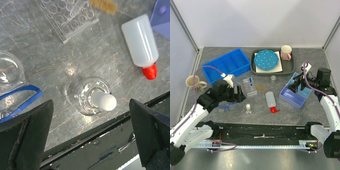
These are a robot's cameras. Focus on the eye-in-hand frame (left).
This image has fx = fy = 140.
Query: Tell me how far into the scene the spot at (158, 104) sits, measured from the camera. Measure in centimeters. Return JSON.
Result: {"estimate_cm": 40.0}
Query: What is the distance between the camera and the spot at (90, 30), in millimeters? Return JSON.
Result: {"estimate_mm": 296}
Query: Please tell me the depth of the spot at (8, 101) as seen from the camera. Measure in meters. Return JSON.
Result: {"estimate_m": 0.255}
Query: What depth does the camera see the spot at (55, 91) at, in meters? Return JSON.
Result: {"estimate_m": 0.284}
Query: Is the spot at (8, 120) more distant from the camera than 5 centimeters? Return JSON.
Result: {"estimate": true}
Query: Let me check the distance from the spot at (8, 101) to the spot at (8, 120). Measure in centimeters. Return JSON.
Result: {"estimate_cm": 18.3}
